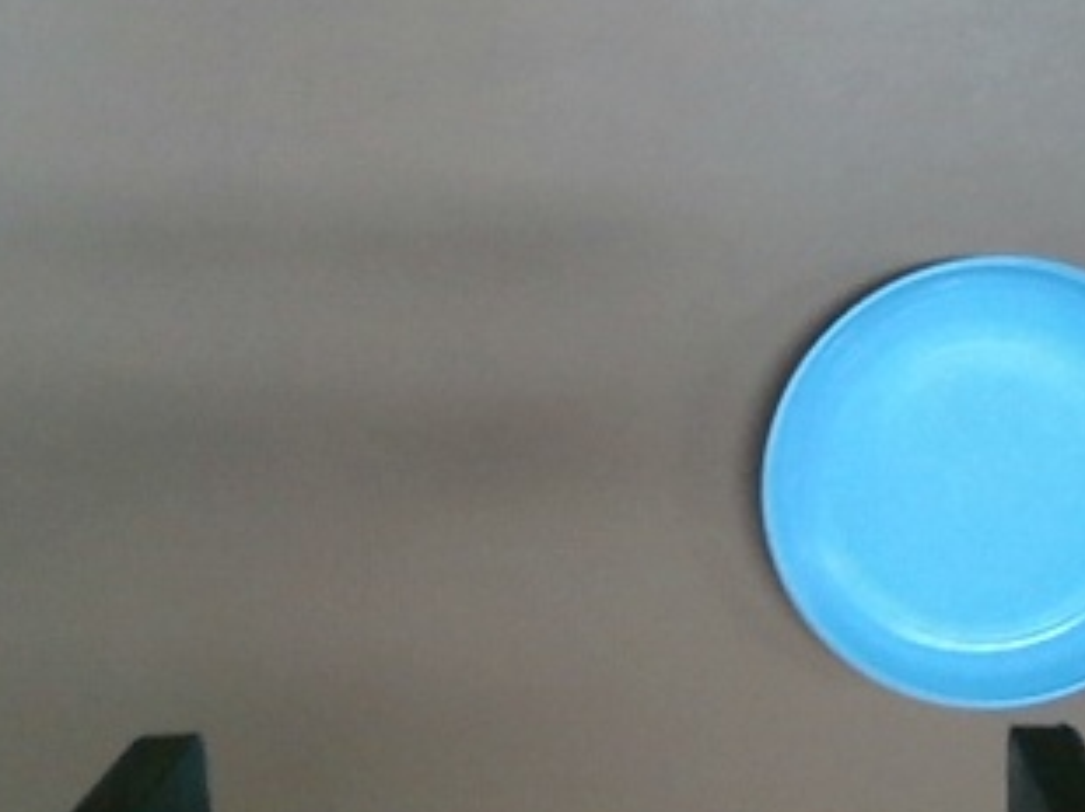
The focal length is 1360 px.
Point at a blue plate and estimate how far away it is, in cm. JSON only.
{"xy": [999, 449], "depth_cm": 59.2}
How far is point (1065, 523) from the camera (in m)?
0.59
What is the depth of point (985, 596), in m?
0.60
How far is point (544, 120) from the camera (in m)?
0.58
